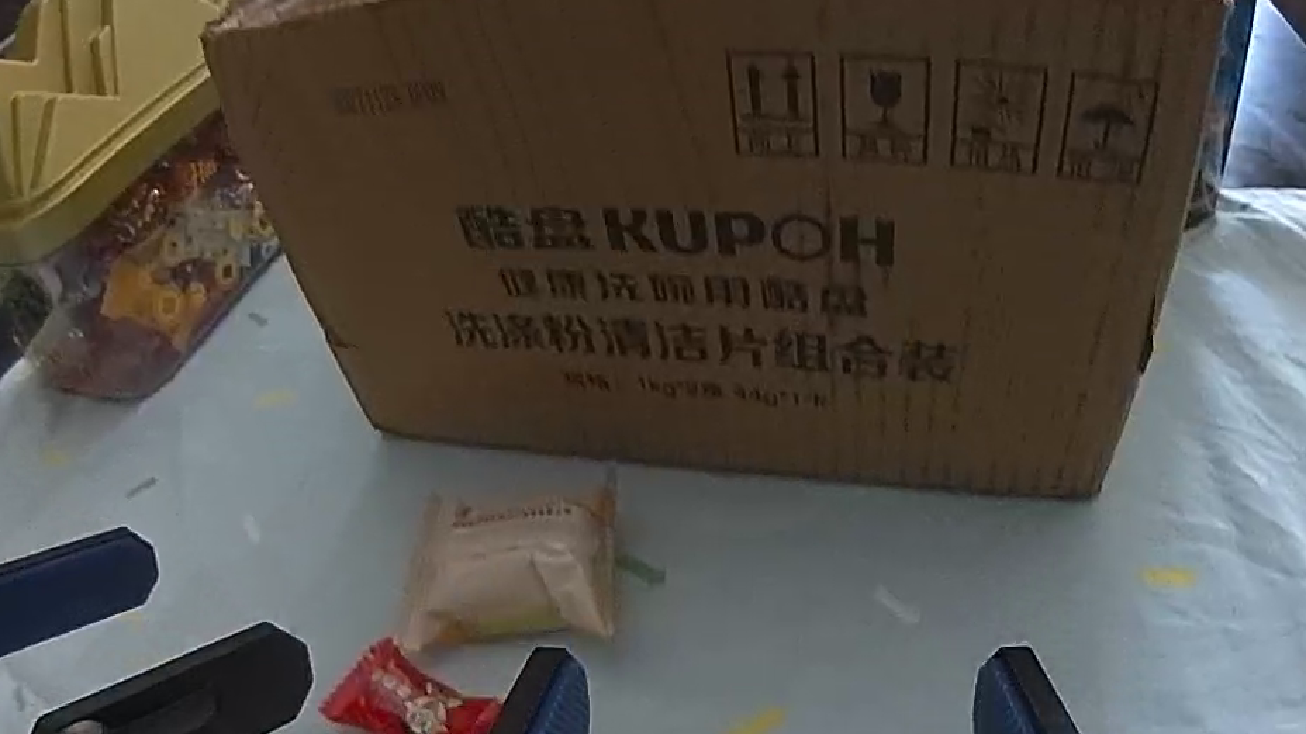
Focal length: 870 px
If the packet at (517,568) were used as a stand-in for the size of the box at (756,196), would that overestimate or underestimate the size of the box at (756,196)? -> underestimate
Would recording the width of the packet at (517,568) in place of the width of the box at (756,196) underestimate or overestimate the true width of the box at (756,196)? -> underestimate
Would panning the wrist camera slightly left bring the candy at (411,709) nearer the image centre? -> yes
If this picture were projected onto a translucent screen, which side would the candy at (411,709) be on for someone watching from behind it: right or left? -> right
